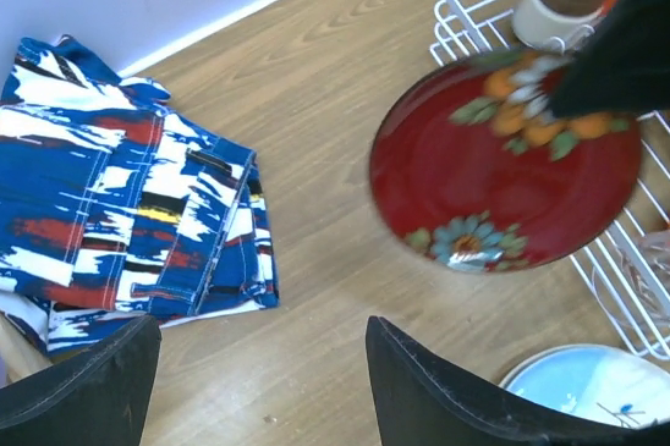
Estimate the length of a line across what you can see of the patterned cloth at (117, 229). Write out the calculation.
True size ≈ 26.0 cm
Opposite edges: (48, 354), (181, 115)
Apparent size = √((181 − 48)² + (354 − 115)²) = 274 px
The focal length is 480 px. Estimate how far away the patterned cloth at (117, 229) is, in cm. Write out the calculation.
Distance = focal length × true size / apparent size = 480 × 26.0 / 274 = 45.5 cm
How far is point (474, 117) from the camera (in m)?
0.292
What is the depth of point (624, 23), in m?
0.213
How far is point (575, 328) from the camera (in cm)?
45.5
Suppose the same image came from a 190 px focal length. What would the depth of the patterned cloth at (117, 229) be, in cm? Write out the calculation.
Distance = focal length × true size / apparent size = 190 × 26.0 / 274 = 18.0 cm
